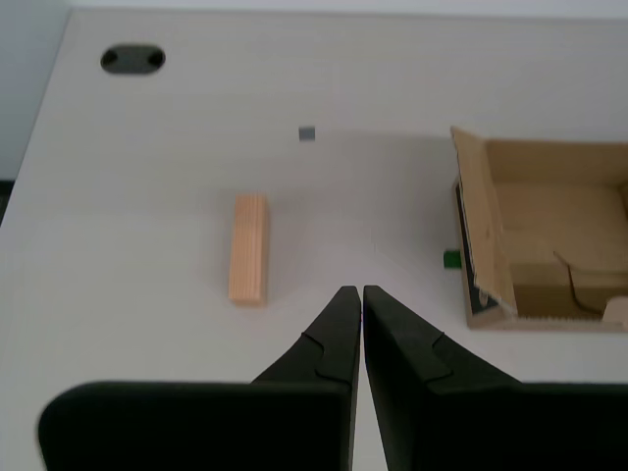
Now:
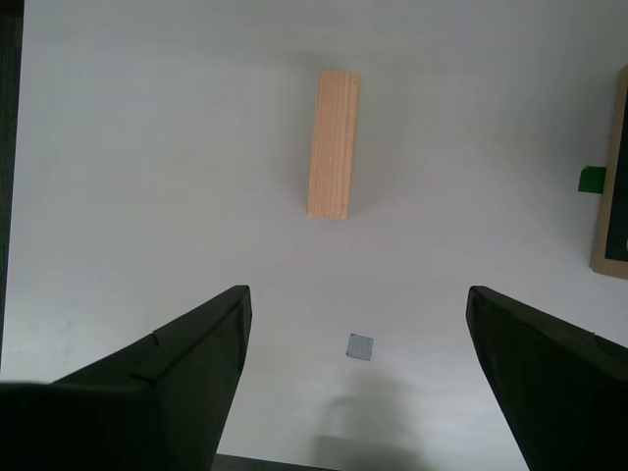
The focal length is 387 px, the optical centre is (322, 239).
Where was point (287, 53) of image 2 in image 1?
[217, 189]
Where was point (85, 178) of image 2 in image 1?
[43, 291]
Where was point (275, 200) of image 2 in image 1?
[206, 296]
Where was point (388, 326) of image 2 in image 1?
hidden
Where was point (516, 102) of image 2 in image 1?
[386, 210]
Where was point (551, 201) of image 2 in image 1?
[426, 278]
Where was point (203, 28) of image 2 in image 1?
[154, 175]
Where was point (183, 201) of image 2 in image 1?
[128, 303]
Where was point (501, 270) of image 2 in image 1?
hidden
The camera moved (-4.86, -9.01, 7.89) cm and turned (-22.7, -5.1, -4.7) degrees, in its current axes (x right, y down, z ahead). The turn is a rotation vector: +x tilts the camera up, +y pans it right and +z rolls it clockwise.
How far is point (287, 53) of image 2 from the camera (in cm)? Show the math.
Match in image 1: (217, 189)
Lens distortion: small
Corrected for the turn = (217, 189) rotated by (22.7, 5.1, 4.7) degrees = (253, 9)
Shift in y = 9 - 53 = -44 px
Pixels from centre = 9 - 239 = -230 px
Depth = (focal length * move down - pixels from centre * move ahead) / shift = (387 * (-9.01) - (-230) * 7.89) / (-44) = (-3486.87 - (-1814.7)) / (-44) = -1672.17 / (-44) = 38.0 cm
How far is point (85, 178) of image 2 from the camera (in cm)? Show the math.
Match in image 1: (43, 291)
Lens distortion: small
Corrected for the turn = (43, 291) rotated by (22.7, 5.1, 4.7) degrees = (87, 115)
Shift in y = 115 - 178 = -63 px
Pixels from centre = 115 - 239 = -124 px
Depth = (focal length * move down - pixels from centre * move ahead) / shift = (387 * (-9.01) - (-124) * 7.89) / (-63) = (-3486.87 - (-978.36)) / (-63) = -2508.51 / (-63) = 39.8 cm
